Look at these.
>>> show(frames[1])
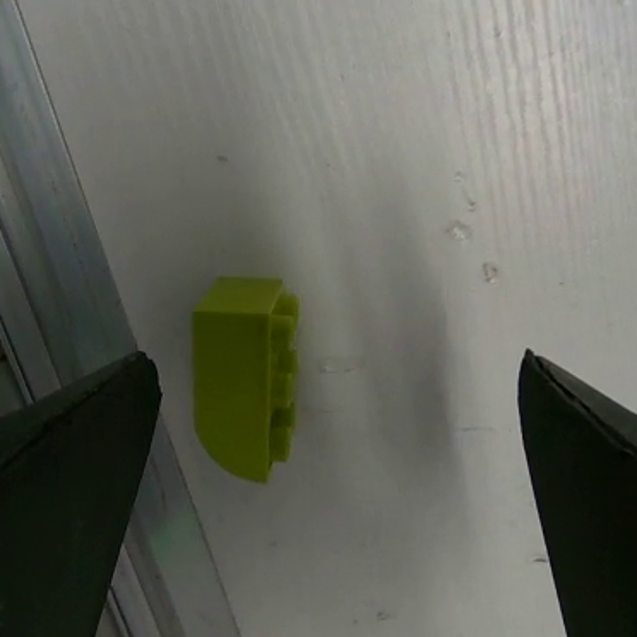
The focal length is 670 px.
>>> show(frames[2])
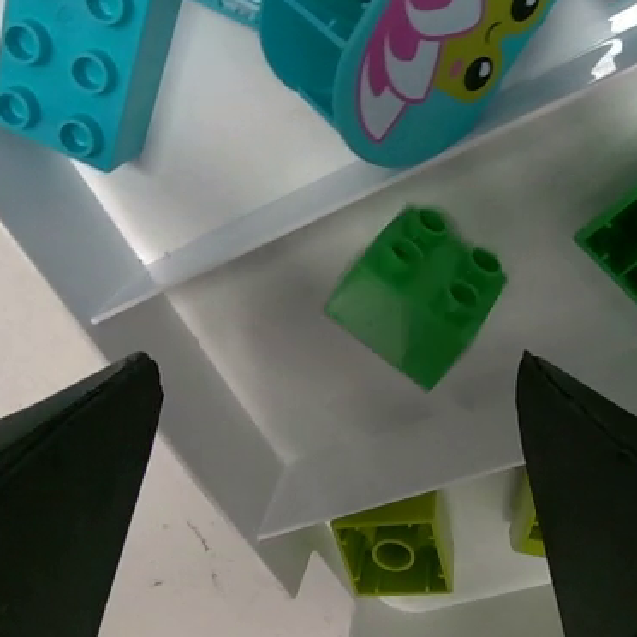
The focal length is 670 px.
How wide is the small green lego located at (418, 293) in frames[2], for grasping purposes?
3.1 centimetres
